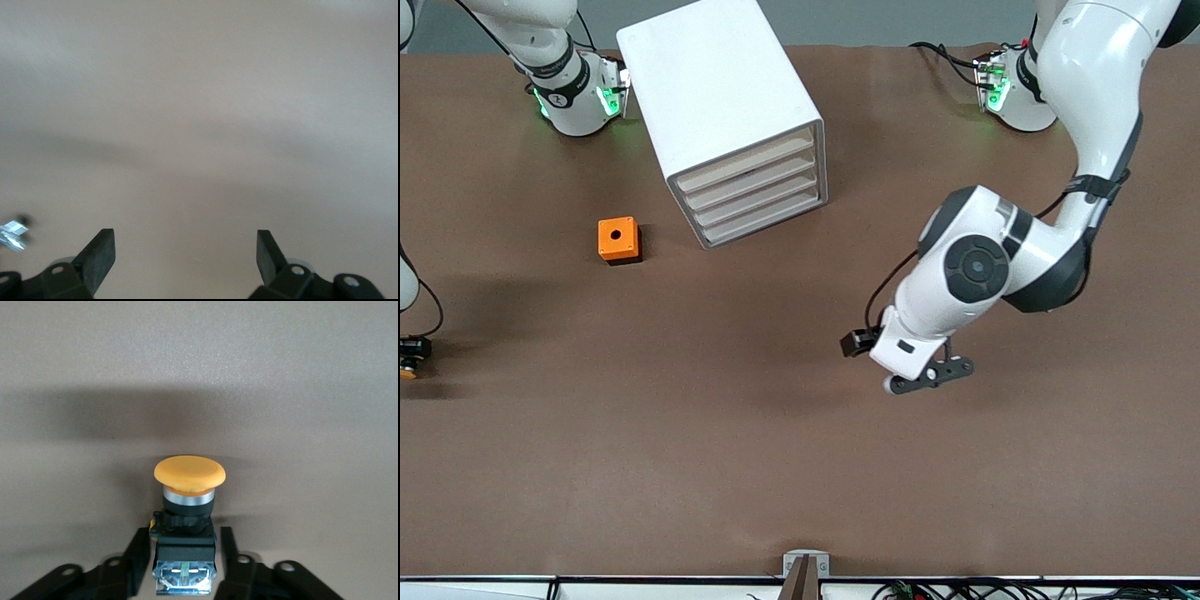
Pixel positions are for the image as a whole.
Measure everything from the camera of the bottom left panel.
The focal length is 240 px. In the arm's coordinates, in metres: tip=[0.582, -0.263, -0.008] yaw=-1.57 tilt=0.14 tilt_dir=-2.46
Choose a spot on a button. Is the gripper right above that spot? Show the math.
Button: pixel (188, 472)
Going straight down, the gripper lands at: (184, 539)
Offset right in the picture ~ 0.003 m
Offset up in the picture ~ 0.054 m
Picture right, in the arm's axes = (cos(yaw), sin(yaw)) = (cos(-1.57), sin(-1.57)) = (0.001, -1.000)
Picture up, in the arm's axes = (-sin(yaw), cos(yaw)) = (1.000, 0.001)
Move = offset right * picture right + offset up * picture up = 0.003 * (0.001, -1.000) + 0.054 * (1.000, 0.001) = (0.054, -0.003) m
New position = tip + move = (0.582, -0.263) + (0.054, -0.003) = (0.636, -0.266) m
Distance to move = sqrt(0.054**2 + (-0.003)**2) = 0.054 m
Lined up (within 0.02 m)? 0.054 >= 0.02, so no
